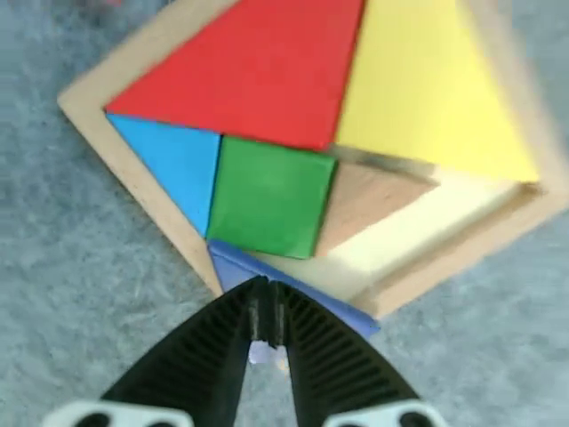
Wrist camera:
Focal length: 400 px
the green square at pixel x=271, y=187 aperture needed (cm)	3
